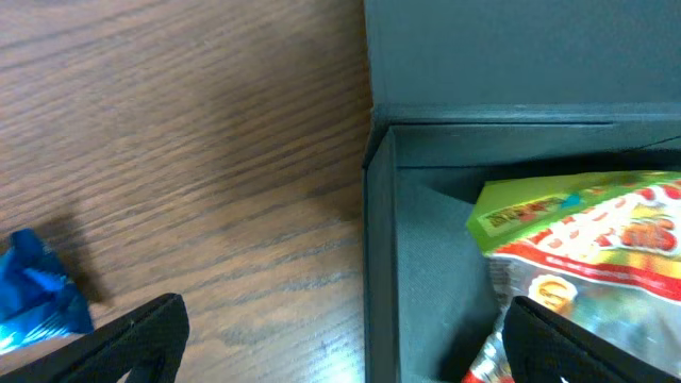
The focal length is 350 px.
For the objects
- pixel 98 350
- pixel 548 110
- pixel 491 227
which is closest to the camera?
pixel 98 350

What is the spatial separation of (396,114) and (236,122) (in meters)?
0.113

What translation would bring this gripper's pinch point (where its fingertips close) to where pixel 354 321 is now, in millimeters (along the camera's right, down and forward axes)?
(7, 36, 90)

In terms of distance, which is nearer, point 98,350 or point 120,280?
point 98,350

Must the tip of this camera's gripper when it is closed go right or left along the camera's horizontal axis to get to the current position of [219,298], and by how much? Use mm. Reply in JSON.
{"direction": "left", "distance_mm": 66}

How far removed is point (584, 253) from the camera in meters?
0.158

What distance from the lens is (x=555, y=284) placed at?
0.164m

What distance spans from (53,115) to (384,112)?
196mm

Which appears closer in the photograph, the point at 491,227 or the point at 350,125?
the point at 491,227

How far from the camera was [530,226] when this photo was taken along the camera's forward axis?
0.465ft

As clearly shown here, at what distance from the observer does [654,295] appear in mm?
152

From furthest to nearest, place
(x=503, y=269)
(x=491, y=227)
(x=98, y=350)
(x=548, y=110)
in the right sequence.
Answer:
(x=503, y=269) → (x=491, y=227) → (x=548, y=110) → (x=98, y=350)

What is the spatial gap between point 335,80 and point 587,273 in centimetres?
16.1

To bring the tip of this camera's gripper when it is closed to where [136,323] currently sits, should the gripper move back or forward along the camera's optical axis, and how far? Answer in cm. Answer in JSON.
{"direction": "back", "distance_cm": 1.7}

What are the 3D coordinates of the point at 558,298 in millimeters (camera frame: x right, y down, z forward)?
(103, 51, 164)

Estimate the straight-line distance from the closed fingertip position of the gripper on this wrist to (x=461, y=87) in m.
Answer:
0.082

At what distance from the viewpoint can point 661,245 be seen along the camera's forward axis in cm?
15.0

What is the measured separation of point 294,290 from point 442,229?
0.285 ft

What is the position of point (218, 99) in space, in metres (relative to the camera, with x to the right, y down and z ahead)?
(-0.071, -0.053, 0.195)

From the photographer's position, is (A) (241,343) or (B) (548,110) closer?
(B) (548,110)

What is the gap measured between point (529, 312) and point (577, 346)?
0.016m

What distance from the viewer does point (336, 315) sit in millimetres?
185

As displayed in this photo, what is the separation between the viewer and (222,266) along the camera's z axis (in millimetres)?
187

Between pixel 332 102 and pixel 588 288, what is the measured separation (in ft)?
0.521

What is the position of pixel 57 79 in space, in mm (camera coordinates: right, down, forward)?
(-163, -65, 195)

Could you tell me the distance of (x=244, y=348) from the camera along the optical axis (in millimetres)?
183

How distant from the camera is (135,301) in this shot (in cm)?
18.5
